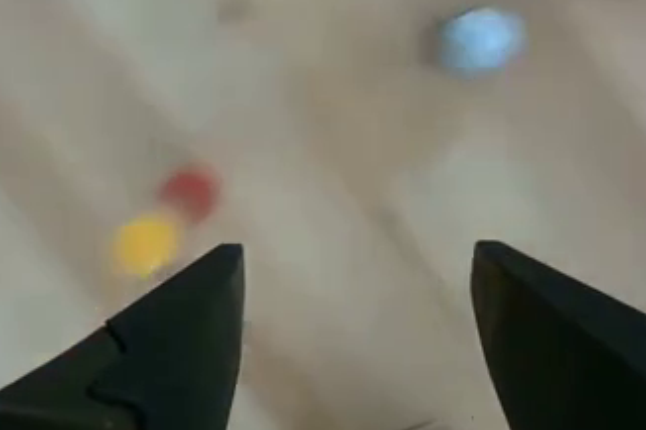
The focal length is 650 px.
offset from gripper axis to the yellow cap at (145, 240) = 7 cm left and 5 cm down
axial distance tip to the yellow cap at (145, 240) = 11 cm
